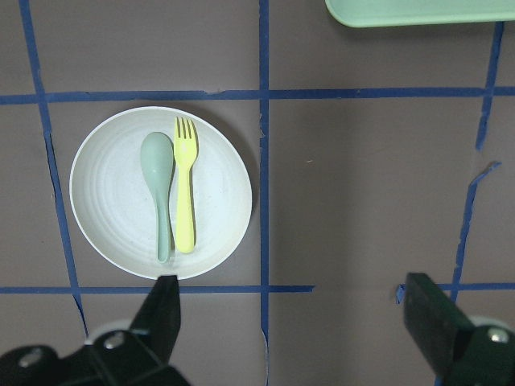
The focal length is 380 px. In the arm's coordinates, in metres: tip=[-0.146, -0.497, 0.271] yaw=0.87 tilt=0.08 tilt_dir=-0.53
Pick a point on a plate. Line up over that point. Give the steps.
Plate: at (109, 195)
Going straight down, the gripper lands at: (276, 157)
Error right in the image ≈ -0.191 m
Error up in the image ≈ -0.040 m
Image right, in the arm's axes = (cos(yaw), sin(yaw)) = (cos(0.87), sin(0.87)) = (0.645, 0.764)
Image up, in the arm's axes = (-sin(yaw), cos(yaw)) = (-0.764, 0.645)
Move = error right × image right + error up × image up = -0.191 × (0.645, 0.764) + (-0.040) × (-0.764, 0.645) = (-0.093, -0.172) m
Goal = tip + move = (-0.146, -0.497) + (-0.093, -0.172) = (-0.239, -0.669) m
Distance to move = √((-0.093)² + (-0.172)²) = 0.196 m
Lined up before moving (within 0.02 m)? 0.196 ≥ 0.02, so no
